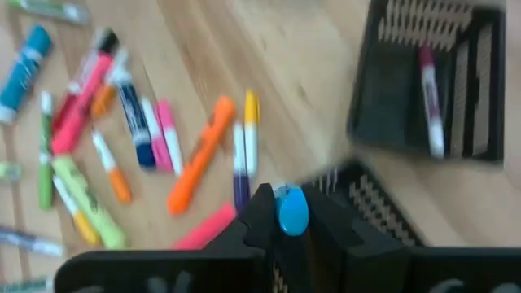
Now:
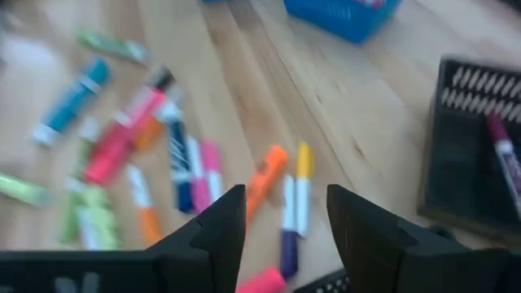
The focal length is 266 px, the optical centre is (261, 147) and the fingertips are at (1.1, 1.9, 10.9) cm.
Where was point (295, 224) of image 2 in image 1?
[245, 166]
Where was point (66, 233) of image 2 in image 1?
[45, 200]
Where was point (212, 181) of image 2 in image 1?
[168, 137]
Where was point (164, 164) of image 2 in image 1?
[122, 127]
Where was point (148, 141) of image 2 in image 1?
[103, 106]
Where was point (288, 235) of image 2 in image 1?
[240, 177]
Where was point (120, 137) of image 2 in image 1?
[76, 107]
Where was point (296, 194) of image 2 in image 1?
[245, 140]
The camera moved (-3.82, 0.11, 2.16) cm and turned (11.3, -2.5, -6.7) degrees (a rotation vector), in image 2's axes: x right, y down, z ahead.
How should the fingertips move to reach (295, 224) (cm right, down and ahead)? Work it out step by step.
Same point in image 1: (245, 166)
Lens distortion: small
Without the rotation = (245, 166) rotated by (-11.3, 2.5, 6.7) degrees = (251, 219)
Parallax in x = 251 - 295 = -44 px
Pixels from centre = 251 - 261 = -10 px
Depth = (focal length × move right - pixels from centre × move ahead) / parallax = (266 × (-3.82) - (-10) × 2.16) / (-44) = (-1016.12 - (-21.6)) / (-44) = -994.52 / (-44) = 22.6 cm
Right of the camera = (x - centre x) × depth / focal length = (295 - 261) × 22.6 / 266 = 2.9 cm
Down from the camera = (y - centre y) × depth / focal length = (224 - 147) × 22.6 / 266 = 6.5 cm
From the fingertips = (right, down, depth) - fingertips = (2.9, 6.5, 22.6) - (1.1, 1.9, 10.9) = (1.8, 4.6, 11.7) cm
Between the fingers? no
